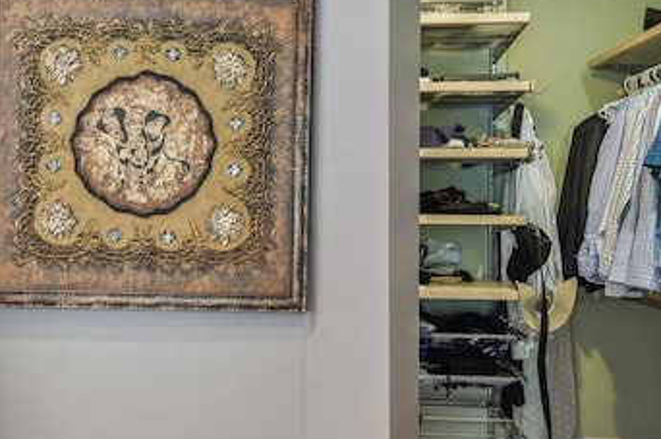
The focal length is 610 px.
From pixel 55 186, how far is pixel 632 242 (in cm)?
209

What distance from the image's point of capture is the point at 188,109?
1.28m

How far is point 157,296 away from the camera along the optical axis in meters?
1.31

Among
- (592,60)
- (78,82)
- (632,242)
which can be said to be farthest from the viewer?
(592,60)

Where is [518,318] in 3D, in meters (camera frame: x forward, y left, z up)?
(2.68, -0.78, -0.41)

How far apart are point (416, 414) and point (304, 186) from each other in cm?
55

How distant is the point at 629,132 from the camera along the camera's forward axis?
2519 millimetres

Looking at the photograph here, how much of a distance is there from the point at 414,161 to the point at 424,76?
1476 millimetres

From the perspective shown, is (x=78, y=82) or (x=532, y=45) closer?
(x=78, y=82)

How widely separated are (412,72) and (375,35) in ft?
0.38

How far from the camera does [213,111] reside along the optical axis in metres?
1.29

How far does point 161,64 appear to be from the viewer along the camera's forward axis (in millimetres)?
1279

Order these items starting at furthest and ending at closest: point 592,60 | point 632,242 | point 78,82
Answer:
1. point 592,60
2. point 632,242
3. point 78,82

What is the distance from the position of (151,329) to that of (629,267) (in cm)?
187

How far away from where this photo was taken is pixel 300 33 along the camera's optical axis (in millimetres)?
1286

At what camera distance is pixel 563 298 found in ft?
9.02

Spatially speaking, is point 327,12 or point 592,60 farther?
point 592,60

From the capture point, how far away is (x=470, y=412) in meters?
2.67

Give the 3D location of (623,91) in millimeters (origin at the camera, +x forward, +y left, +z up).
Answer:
(3056, -1391, 617)

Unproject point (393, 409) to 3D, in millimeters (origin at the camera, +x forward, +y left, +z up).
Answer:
(1313, -126, -394)

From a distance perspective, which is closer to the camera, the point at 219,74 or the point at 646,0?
the point at 219,74

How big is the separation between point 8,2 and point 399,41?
85cm

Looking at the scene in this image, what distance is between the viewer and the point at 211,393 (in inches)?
53.2
